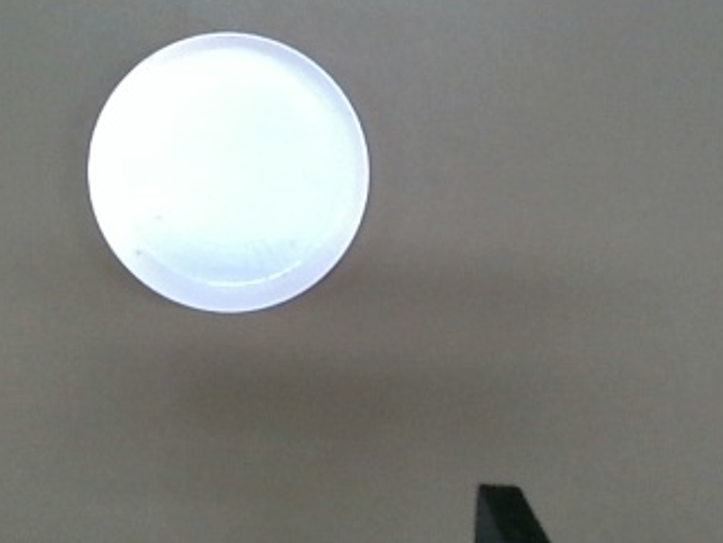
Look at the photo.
Input: what is distance of the white plate at <228, 176> to the camera
A rough figure will do.
Output: The white plate at <228, 176> sits about 0.58 metres away.
Input: How far away from the viewer does the spot at <665, 499> sit? A rough figure will do.
Output: Its depth is about 0.65 metres.
Input: what is distance of the spot at <12, 438> to the camera
A rough figure will do.
Output: About 0.61 metres.
Input: What depth would a depth sensor at the camera report for the spot at <338, 478>? A rough figure will do.
Output: That's 0.63 metres.
Input: What's the distance from my viewpoint to the spot at <278, 408>? A rough figure will do.
Output: 0.62 metres, roughly.
